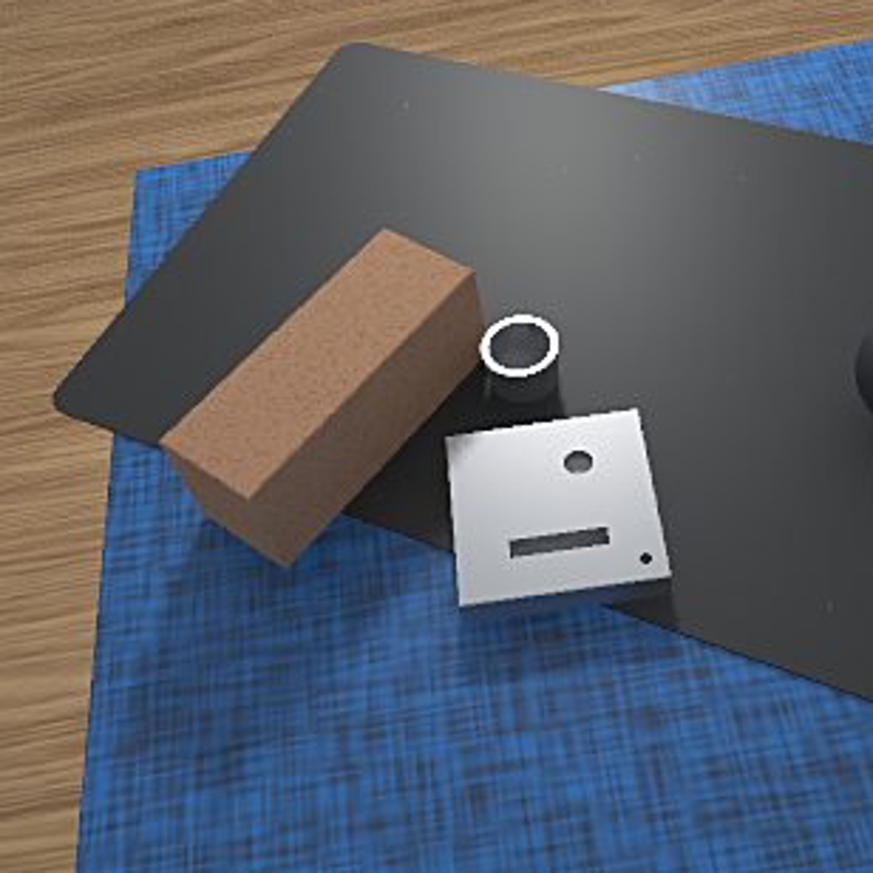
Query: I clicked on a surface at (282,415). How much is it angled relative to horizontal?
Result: 0°
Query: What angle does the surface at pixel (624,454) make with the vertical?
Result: 90°
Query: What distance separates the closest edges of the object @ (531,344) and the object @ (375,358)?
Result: 5 mm
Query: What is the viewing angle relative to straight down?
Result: 37°
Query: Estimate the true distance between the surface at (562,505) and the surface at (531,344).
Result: 98 mm
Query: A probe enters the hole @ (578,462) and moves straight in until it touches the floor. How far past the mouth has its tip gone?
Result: 5 mm
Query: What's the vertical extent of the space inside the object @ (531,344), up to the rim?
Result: 17 mm
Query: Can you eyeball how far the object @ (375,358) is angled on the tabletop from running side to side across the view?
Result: 51°
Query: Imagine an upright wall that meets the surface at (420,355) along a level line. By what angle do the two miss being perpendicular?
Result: 90°
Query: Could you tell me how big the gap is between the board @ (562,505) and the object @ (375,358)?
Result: 23 mm
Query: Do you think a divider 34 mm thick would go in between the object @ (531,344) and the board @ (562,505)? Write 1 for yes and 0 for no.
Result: 0
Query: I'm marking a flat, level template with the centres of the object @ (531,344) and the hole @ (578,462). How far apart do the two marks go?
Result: 67 mm
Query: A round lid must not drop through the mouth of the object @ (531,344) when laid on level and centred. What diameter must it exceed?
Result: 29 mm
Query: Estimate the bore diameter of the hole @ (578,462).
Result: 13 mm
